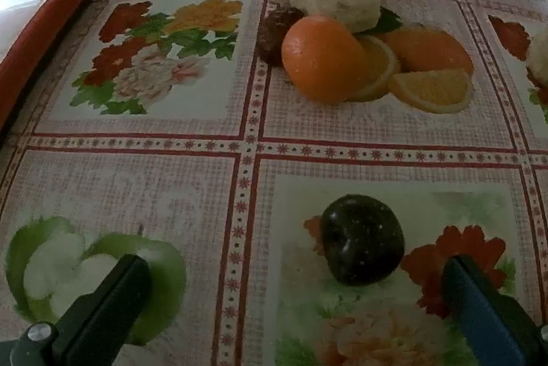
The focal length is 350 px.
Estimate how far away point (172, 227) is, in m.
0.120
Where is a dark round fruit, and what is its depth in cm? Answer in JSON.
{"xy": [362, 237], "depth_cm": 9.7}
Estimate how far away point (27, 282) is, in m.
0.104
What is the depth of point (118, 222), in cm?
12.0
